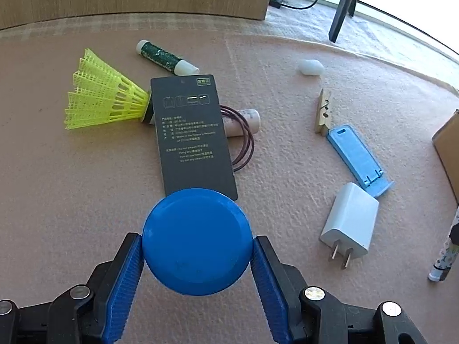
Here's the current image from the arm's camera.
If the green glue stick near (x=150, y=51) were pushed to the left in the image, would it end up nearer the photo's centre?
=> No.
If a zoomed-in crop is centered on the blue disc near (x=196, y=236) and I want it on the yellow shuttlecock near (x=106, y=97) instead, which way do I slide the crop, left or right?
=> Left.
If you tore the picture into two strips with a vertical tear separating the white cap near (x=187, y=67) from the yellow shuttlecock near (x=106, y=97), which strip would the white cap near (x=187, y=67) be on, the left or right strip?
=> Right.
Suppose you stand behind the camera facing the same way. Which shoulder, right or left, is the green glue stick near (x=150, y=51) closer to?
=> Left.
